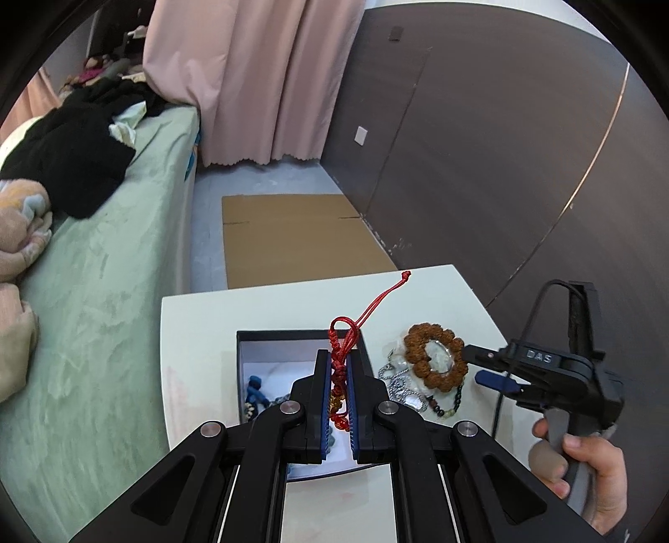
Give me the range from the camera to the spot at pixel (260, 221). Answer in inches. Leave out the unit.
41.3
Give me the range from the camera to the open black box at (250, 346). Answer in inches. Leave out the unit.
7.8
Give me the range from the camera to the spot at pixel (239, 370). Answer in inches. Leave out the unit.
6.5
Give me the range from the camera to the spot at pixel (385, 488). Answer in inches. Leave out the unit.
6.8
Give me the range from the camera to the spot at pixel (136, 358). Answer in inches. Leave out the unit.
7.5
Give me the range from the camera to the spot at pixel (367, 333). Answer in inches. Leave out the unit.
11.1
Which is the more faraway one, the spot at pixel (535, 144) or the spot at pixel (330, 214)?
spot at pixel (330, 214)
